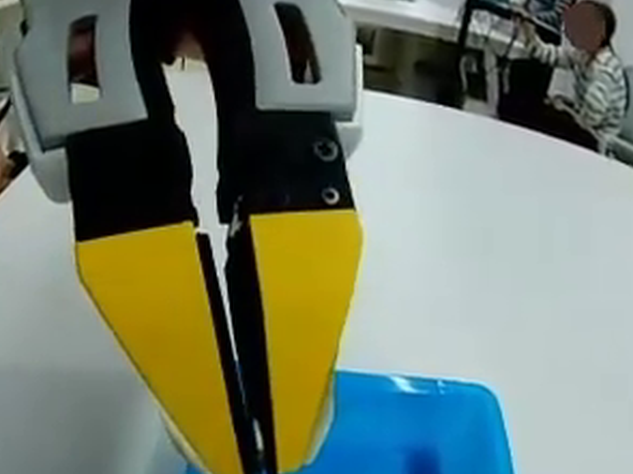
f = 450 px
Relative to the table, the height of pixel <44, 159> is 15.6 cm.
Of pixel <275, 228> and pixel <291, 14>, pixel <275, 228> is lower.
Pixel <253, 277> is 14.2 cm above the table.
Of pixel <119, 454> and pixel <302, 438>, pixel <302, 438> is higher.
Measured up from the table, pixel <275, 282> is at 14.2 cm.
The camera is 19.3 cm above the table.
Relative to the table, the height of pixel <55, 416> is 0.0 cm.
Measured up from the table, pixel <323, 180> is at 15.2 cm.
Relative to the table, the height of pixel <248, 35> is 17.3 cm.
